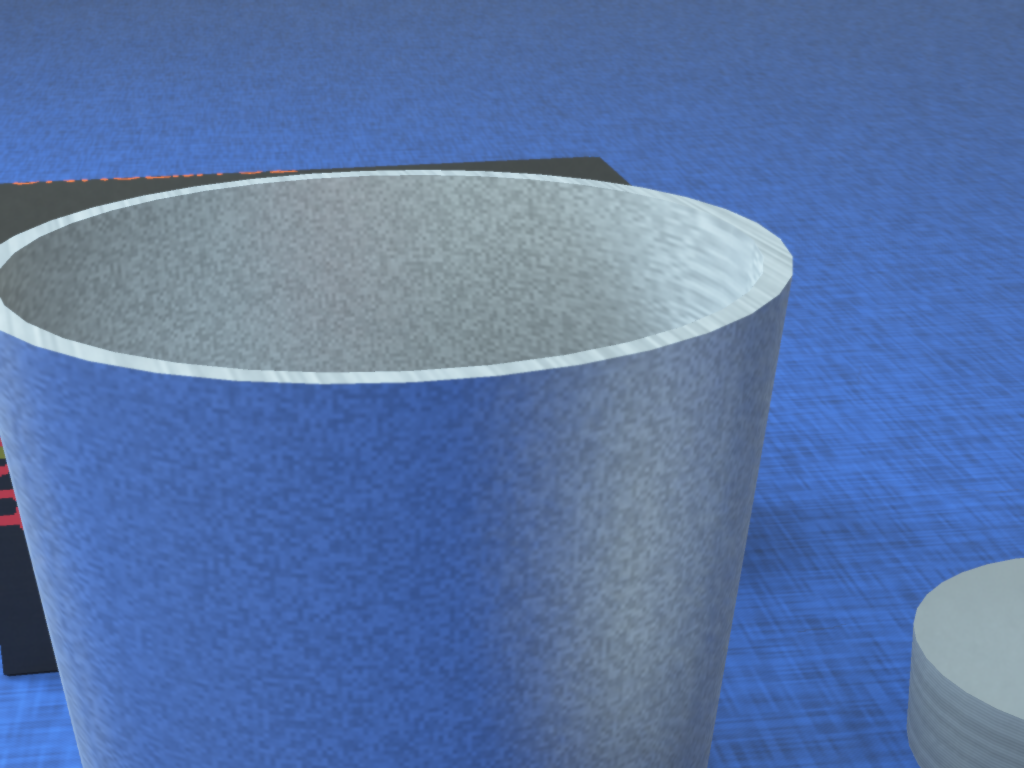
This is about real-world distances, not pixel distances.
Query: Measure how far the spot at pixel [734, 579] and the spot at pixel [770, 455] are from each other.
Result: 0.233 m.
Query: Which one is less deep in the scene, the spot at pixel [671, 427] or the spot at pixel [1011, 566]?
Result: The spot at pixel [671, 427].
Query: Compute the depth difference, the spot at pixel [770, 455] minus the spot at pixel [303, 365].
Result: 0.188 m.
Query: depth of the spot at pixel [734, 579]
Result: 0.191 m.
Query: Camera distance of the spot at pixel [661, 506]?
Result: 0.170 m.
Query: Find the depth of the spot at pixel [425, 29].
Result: 1.118 m.
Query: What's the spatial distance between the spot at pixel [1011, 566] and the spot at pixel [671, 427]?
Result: 0.168 m.
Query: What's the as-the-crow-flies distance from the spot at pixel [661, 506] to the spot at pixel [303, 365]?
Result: 0.076 m.
